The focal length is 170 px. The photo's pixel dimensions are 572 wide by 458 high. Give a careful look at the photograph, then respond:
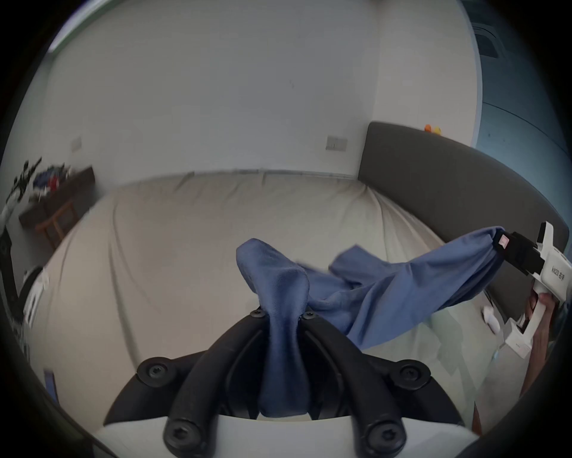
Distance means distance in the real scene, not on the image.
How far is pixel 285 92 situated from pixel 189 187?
2.760 feet

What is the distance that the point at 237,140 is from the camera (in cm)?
98.3

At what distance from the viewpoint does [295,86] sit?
0.839m

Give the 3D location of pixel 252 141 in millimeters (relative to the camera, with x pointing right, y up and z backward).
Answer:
(-225, 582, -1010)

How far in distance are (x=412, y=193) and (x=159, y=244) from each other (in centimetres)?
122.3

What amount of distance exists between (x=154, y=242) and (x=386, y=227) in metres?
0.919

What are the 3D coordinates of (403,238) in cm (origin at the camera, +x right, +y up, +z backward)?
(50.6, -3.6, -62.1)

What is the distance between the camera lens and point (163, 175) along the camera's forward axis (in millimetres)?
960

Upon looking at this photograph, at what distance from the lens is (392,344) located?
0.894 feet

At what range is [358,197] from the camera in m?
0.927

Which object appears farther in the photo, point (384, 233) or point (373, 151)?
point (373, 151)

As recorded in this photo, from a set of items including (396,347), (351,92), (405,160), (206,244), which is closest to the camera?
(396,347)

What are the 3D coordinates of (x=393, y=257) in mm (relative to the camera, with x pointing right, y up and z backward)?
(376, -97, -515)

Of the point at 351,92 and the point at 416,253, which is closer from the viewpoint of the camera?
the point at 416,253

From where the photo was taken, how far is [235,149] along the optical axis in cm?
101.4

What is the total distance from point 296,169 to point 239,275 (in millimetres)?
989

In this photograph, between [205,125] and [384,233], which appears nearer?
[384,233]

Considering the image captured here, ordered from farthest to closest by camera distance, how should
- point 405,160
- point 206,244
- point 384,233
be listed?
point 405,160 > point 384,233 > point 206,244

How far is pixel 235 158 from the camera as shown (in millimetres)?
1048

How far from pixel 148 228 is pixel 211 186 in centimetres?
43.1

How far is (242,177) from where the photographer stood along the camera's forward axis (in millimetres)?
1000

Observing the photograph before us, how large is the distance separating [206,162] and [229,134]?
0.815 ft

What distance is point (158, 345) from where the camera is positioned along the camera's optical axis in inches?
8.69
